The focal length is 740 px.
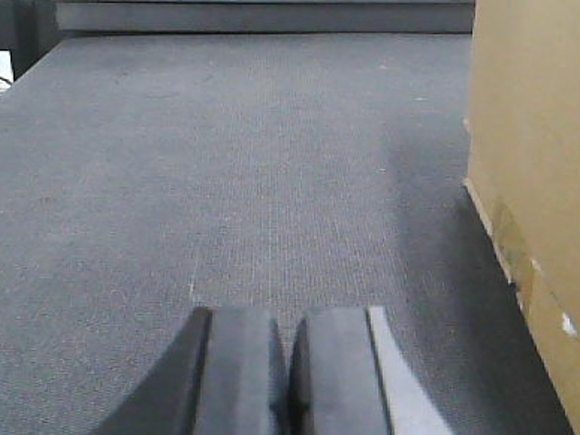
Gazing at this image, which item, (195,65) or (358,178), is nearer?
(358,178)

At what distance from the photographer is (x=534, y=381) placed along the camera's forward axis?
14.02 inches

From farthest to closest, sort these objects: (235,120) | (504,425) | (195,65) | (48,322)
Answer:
(195,65)
(235,120)
(48,322)
(504,425)

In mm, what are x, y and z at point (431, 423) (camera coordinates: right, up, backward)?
(15, -22, -81)

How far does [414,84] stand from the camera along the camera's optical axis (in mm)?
771

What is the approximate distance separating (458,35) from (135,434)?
96.0 centimetres

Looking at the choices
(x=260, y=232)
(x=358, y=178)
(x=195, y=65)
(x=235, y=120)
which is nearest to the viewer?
(x=260, y=232)

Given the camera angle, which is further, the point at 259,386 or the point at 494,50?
the point at 494,50

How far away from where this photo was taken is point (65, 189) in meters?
0.541

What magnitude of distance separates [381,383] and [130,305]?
33.2cm

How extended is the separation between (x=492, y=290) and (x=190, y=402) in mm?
361

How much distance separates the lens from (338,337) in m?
0.096

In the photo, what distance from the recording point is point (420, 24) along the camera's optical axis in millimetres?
980

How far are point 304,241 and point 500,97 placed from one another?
147mm

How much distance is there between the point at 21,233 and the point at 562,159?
1.095ft

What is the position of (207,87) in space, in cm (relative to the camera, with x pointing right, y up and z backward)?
(-8.8, 13.7, -76.8)

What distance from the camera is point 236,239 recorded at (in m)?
0.471

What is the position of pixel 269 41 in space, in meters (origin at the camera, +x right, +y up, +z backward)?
(-0.026, 0.229, -0.943)

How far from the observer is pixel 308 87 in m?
0.767

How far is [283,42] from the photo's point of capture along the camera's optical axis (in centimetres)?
93.5

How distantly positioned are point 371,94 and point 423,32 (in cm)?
28.9

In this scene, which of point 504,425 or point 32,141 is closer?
point 504,425

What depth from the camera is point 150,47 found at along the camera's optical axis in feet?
3.016
